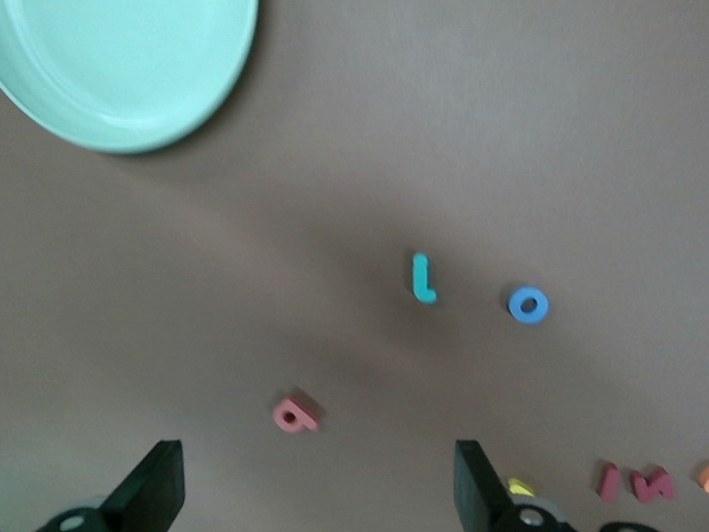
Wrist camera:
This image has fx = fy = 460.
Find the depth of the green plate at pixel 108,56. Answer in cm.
Roughly 30.5 centimeters.
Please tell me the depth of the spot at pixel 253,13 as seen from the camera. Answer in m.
The spot at pixel 253,13 sits about 0.267 meters away.
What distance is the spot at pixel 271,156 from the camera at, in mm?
311 millimeters.
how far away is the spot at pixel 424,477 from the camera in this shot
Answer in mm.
That's 355 millimeters.
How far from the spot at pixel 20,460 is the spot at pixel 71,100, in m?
Roughly 0.330 meters in a straight line.
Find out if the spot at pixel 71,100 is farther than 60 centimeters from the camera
No
